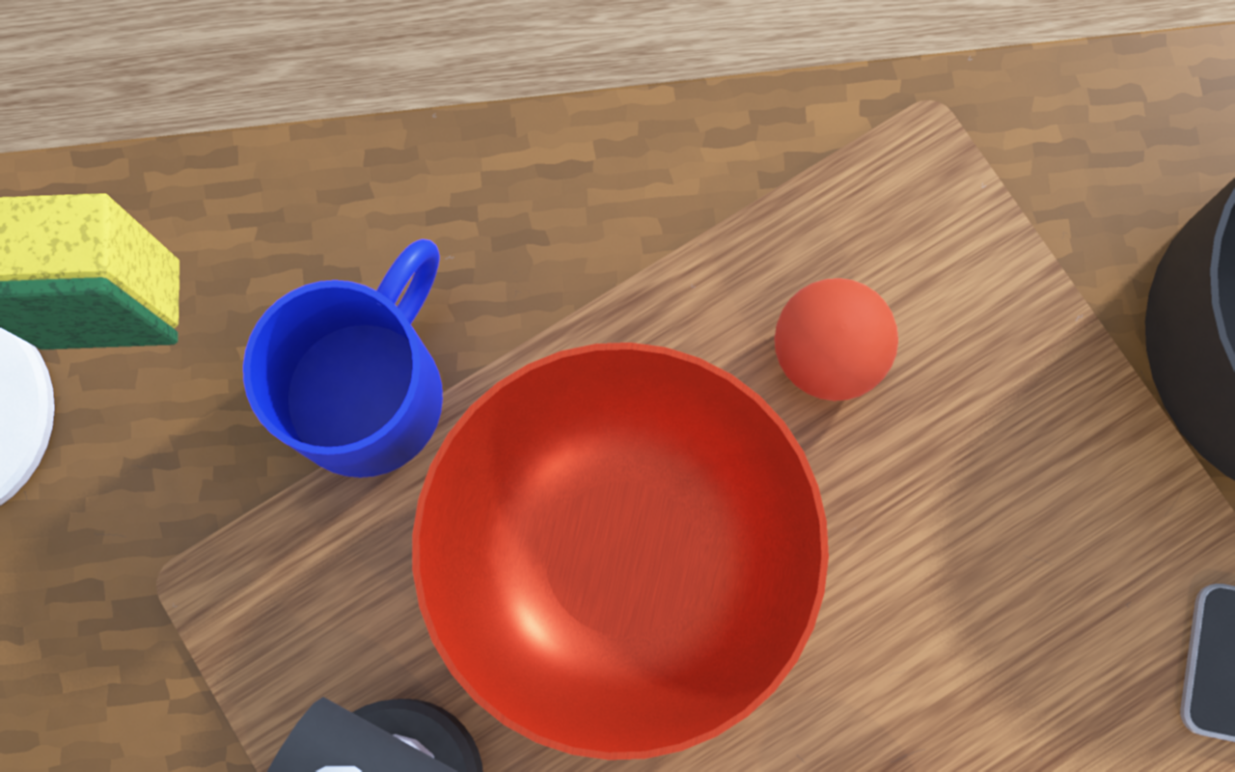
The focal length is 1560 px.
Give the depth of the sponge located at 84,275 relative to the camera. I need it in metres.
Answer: 0.542 meters
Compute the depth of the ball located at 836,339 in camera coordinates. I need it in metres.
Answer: 0.694 meters
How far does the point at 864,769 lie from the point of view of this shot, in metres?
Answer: 0.714 meters
